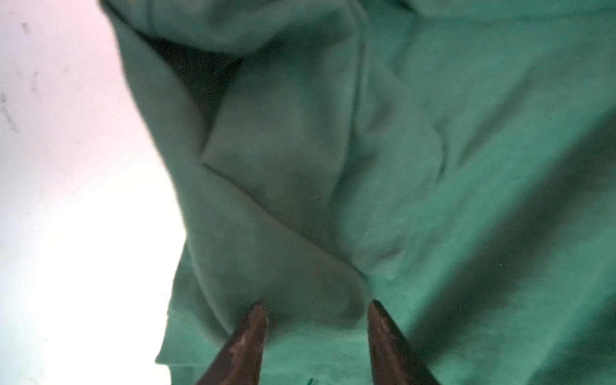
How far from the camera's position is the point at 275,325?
0.096 metres

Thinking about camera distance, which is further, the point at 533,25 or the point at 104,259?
the point at 104,259

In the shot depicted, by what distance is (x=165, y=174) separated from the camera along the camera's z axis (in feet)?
0.446

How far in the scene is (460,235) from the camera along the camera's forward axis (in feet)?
0.357

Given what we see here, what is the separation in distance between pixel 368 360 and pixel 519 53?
151mm

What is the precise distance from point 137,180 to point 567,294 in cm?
22.4

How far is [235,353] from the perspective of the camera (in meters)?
0.068

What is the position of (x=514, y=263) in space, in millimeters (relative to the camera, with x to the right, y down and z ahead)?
(95, 30, 102)

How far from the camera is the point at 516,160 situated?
0.332ft

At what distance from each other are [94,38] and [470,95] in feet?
0.676

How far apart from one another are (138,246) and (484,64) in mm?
210

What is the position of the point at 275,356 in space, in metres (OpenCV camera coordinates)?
(-0.015, 0.070, 0.104)

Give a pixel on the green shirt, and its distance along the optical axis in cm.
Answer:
(476, 167), 10.2 cm

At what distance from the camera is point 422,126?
0.099 m

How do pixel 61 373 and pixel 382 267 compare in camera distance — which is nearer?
pixel 382 267

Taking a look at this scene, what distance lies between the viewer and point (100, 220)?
144 millimetres

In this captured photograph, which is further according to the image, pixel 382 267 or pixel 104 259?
pixel 104 259

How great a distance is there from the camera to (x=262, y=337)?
0.293 feet
